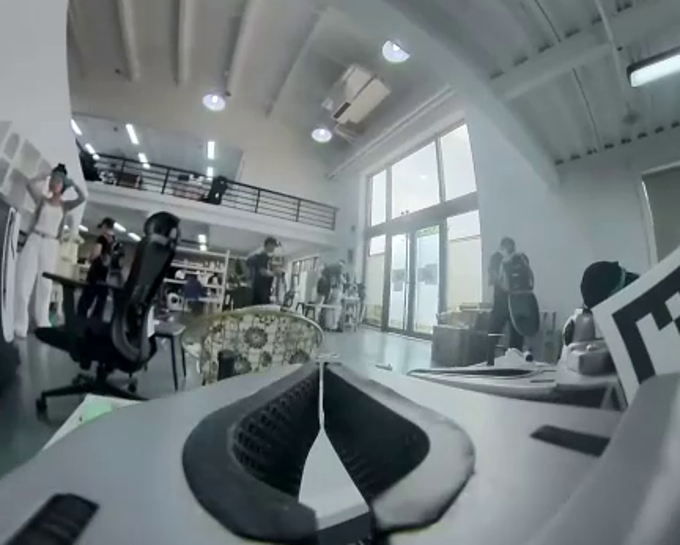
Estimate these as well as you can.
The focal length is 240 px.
Input: Work out how far pixel (383, 95) is from pixel (424, 266). (in m) Round it. Tell me briefly.
Output: Straight-line distance, pixel (383, 95) to pixel (424, 266): 3.8 m.
Input: Work out how far pixel (520, 221) is from pixel (460, 248). (in m) Round it. Tell me briefly.
Output: Straight-line distance, pixel (520, 221) to pixel (460, 248): 1.3 m.
Input: Work out how far pixel (427, 271) is from pixel (216, 41). (in m) Round it. Tell me briefly.
Output: Straight-line distance, pixel (427, 271) to pixel (216, 41): 6.8 m.
Input: Estimate depth: pixel (520, 221). (in m) Round it. Tell me briefly.
Output: The estimated depth of pixel (520, 221) from the camera is 3.0 m.
Input: Work out how far pixel (460, 248) is from the camera's viewpoint. (in m) Round it. Tell me briefly.
Output: From the lens, pixel (460, 248) is about 4.1 m away.
Input: Which one is less deep in the scene, pixel (427, 271) or pixel (537, 208)? Tell me briefly.
Output: Between pixel (427, 271) and pixel (537, 208), the one that comes first in depth is pixel (537, 208).
